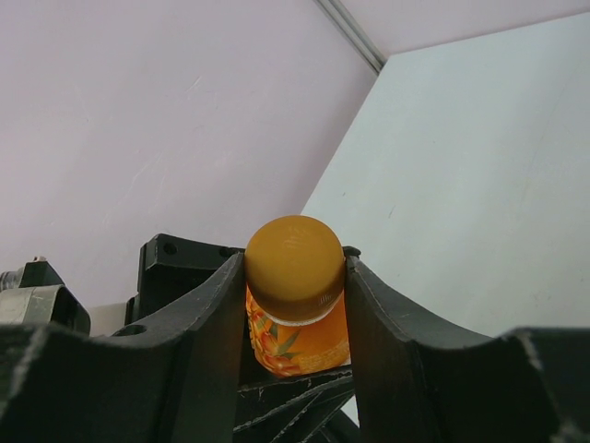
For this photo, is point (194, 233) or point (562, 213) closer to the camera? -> point (562, 213)
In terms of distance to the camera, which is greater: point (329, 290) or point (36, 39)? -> point (36, 39)
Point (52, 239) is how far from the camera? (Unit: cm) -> 62.7
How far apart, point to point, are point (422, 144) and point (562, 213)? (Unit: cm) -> 27.6
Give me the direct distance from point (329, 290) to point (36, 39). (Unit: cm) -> 68.1
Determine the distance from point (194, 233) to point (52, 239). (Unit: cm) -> 25.3
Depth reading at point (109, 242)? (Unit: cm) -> 68.0
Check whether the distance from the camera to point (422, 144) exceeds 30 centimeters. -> yep
